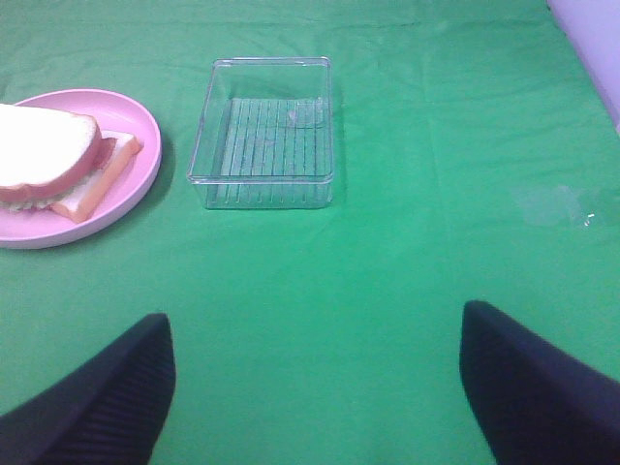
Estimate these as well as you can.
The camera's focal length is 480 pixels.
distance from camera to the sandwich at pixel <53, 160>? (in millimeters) 448
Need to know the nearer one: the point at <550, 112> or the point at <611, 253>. point at <611, 253>
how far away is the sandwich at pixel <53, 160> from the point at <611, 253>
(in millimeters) 504
